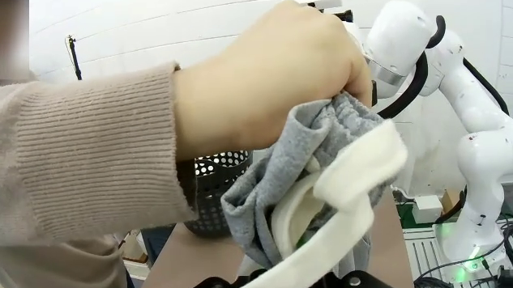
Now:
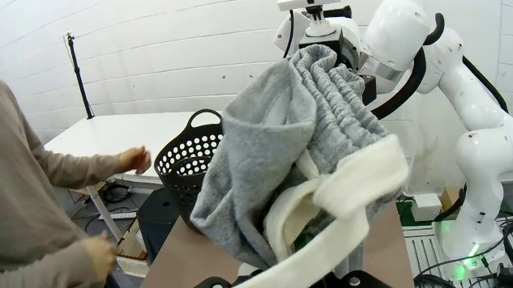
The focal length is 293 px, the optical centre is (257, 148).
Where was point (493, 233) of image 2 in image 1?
[494, 235]
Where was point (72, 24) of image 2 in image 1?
[74, 26]
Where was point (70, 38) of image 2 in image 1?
[72, 40]
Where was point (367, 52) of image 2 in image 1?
[369, 56]
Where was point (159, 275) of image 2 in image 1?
[159, 277]
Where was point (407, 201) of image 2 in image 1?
[408, 204]
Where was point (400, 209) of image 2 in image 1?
[401, 212]
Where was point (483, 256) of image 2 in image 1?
[484, 259]
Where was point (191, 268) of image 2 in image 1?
[192, 271]
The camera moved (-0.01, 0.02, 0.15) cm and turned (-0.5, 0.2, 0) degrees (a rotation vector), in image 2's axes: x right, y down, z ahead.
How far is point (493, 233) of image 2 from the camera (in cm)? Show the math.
Same point in image 1: (494, 235)
Lens distortion: too large to triangulate
Depth by eye ≈ 60.1 cm
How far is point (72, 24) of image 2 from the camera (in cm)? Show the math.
Same point in image 1: (74, 26)
Lens distortion: too large to triangulate
Depth by eye ≈ 170.0 cm
